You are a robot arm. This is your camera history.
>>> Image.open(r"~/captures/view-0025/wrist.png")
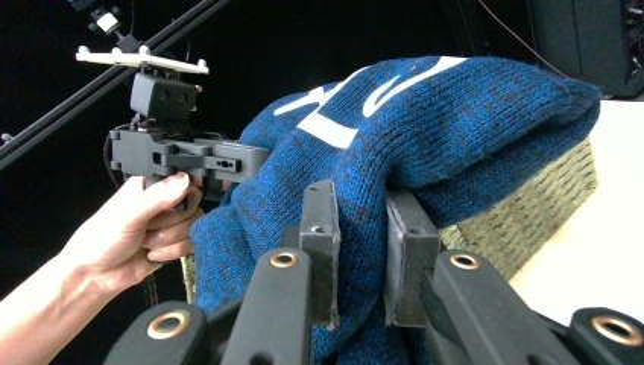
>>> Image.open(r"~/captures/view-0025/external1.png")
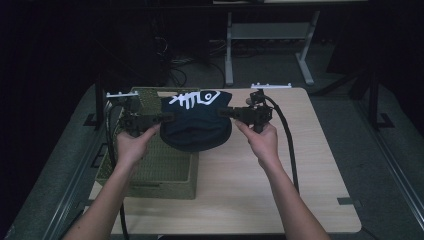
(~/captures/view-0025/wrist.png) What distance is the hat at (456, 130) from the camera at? approx. 8.7 cm
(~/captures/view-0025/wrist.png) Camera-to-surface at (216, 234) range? approx. 13.8 cm
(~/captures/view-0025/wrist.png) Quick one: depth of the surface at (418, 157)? approx. 8.9 cm
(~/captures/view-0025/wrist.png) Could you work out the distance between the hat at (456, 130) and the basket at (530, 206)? approx. 24.2 cm
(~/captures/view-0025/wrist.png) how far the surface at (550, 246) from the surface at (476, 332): approx. 31.4 cm
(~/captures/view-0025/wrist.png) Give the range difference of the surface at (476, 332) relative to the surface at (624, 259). approx. -21.2 cm
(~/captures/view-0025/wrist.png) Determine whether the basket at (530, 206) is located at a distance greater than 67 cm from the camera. no
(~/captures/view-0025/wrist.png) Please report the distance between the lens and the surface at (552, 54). approx. 121.1 cm
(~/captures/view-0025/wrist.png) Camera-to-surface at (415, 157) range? approx. 8.9 cm
